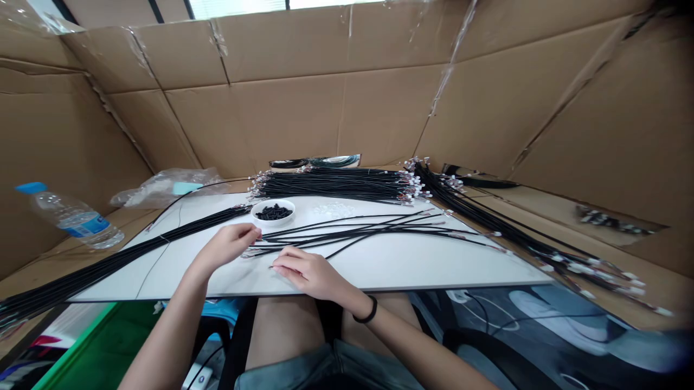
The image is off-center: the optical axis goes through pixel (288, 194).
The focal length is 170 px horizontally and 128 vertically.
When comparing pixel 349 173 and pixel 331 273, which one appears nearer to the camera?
pixel 331 273

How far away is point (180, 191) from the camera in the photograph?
1.980 ft

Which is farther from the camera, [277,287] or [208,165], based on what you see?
[208,165]

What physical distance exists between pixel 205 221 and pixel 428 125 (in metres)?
0.901

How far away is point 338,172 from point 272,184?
0.908 feet

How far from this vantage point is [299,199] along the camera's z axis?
553 mm

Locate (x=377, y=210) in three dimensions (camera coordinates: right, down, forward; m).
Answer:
(0.244, 0.059, 0.470)

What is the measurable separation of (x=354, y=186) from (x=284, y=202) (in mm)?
244

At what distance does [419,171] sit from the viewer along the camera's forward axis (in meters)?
0.585

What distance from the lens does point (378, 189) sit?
0.536m

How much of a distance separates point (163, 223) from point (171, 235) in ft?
0.342

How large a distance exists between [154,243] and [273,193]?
1.198ft

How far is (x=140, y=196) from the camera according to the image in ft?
2.022

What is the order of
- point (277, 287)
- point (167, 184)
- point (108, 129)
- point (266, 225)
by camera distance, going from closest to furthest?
point (277, 287)
point (266, 225)
point (108, 129)
point (167, 184)

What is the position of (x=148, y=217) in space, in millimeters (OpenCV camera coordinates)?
(-435, 95, 528)

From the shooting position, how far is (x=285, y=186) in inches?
23.89

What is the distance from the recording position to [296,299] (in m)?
0.356

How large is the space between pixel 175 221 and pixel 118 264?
17.4 cm

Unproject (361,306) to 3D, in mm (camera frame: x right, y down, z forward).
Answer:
(101, 210, 240)

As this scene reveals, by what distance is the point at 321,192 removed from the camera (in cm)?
57.8

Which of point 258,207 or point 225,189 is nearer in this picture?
point 258,207

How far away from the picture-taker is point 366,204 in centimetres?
50.7

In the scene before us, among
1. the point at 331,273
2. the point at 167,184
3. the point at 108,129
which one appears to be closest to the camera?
the point at 331,273
